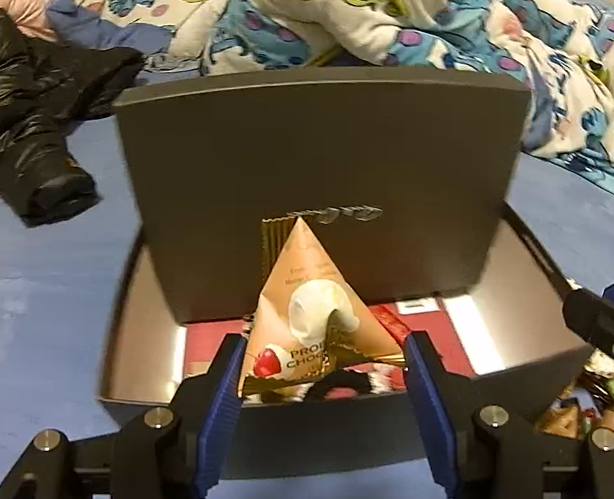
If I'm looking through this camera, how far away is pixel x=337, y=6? 20.3 inches.
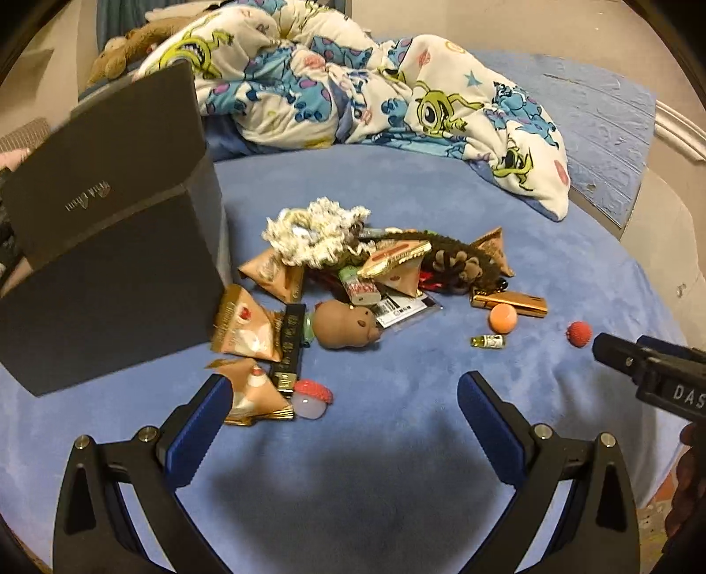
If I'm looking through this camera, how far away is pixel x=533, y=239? 11.5 inches.
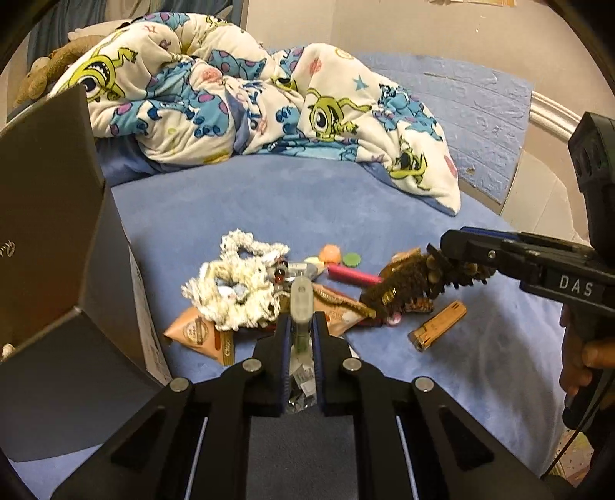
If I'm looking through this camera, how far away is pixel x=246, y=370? 2.8 inches.
